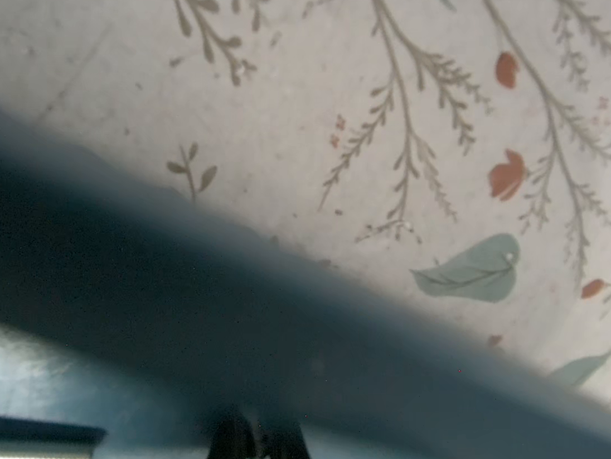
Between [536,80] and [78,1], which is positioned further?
[536,80]

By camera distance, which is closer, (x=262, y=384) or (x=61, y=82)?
(x=61, y=82)

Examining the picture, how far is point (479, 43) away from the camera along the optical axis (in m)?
0.092

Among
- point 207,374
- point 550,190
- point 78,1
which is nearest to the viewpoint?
point 78,1

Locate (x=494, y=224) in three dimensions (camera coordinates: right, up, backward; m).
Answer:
(0.051, 0.001, -0.110)

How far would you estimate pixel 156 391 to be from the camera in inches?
3.33

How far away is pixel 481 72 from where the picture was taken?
0.095 metres

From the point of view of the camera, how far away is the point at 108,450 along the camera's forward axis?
8.5 centimetres

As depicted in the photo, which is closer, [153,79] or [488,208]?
[153,79]

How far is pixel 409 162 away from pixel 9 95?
0.280 feet

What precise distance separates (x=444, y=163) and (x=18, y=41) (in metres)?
0.094

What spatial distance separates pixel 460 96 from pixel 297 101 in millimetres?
41

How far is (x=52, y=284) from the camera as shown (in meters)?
0.070

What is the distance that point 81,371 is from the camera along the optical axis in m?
0.077

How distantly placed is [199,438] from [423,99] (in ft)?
0.309

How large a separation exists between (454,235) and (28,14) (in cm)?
10.5

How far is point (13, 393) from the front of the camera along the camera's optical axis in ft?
0.241

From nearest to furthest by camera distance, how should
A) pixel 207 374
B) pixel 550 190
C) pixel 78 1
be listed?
pixel 78 1, pixel 207 374, pixel 550 190

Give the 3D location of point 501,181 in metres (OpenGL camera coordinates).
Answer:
(0.051, 0.012, -0.106)

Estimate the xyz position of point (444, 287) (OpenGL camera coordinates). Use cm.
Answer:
(3.8, -1.5, -10.9)

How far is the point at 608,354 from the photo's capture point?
0.143 metres

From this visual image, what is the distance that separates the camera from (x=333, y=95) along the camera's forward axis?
8.3cm

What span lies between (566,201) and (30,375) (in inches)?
5.63
